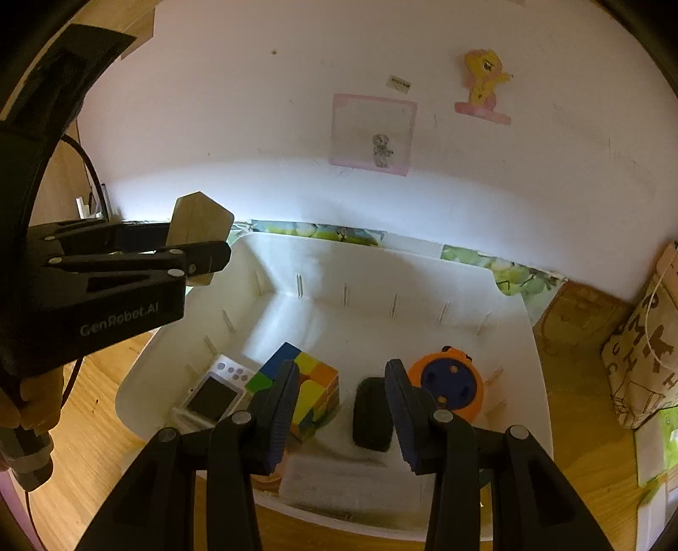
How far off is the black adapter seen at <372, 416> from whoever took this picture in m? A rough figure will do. 0.18
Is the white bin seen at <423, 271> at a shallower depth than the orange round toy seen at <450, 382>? No
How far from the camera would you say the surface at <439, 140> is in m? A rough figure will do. 0.18
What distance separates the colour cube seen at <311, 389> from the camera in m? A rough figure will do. 0.18
